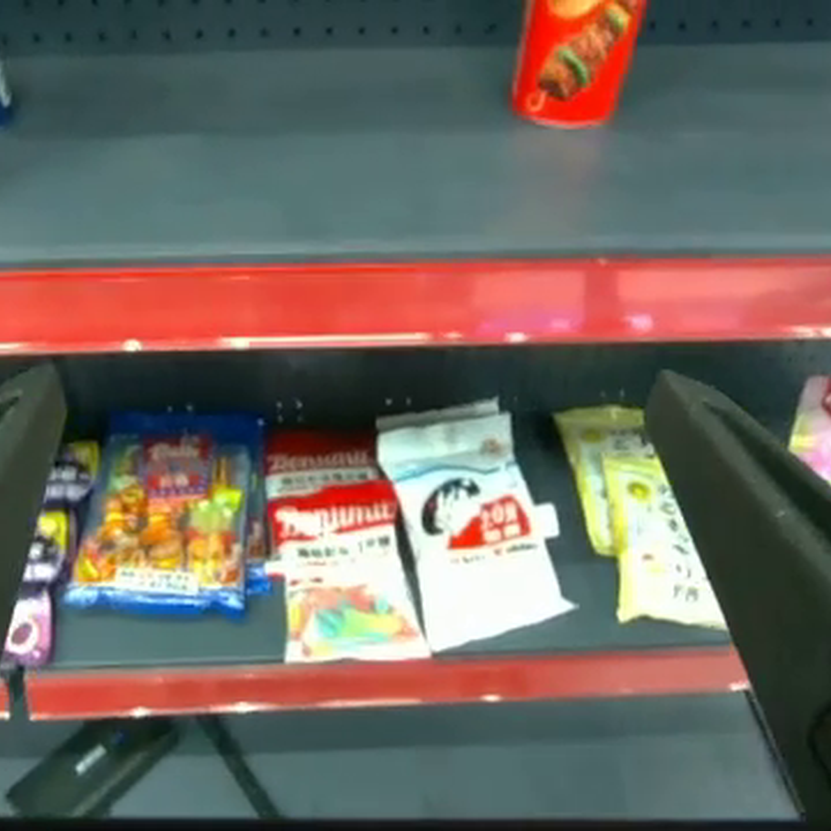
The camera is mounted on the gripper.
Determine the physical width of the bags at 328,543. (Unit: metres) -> Around 0.103 m.
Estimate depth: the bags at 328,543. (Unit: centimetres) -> Around 70.4 cm.
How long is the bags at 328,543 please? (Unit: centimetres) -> Around 16.1 cm.
